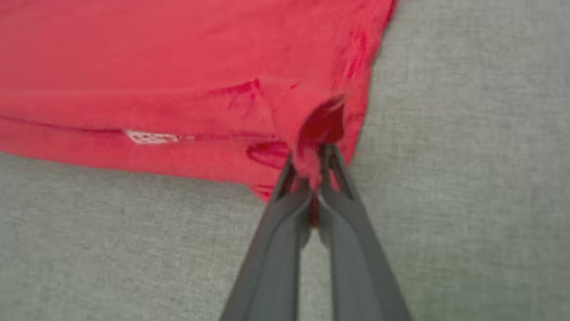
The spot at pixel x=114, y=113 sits 170mm from the camera.
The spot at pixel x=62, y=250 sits 161mm from the camera.
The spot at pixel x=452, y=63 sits 157mm from the camera.
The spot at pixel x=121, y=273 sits 150mm from the camera.
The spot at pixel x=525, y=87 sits 144mm from the camera.
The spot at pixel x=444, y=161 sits 137mm from the camera.
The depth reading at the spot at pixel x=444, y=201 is 131mm.
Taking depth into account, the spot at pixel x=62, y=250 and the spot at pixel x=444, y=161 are 178mm apart.
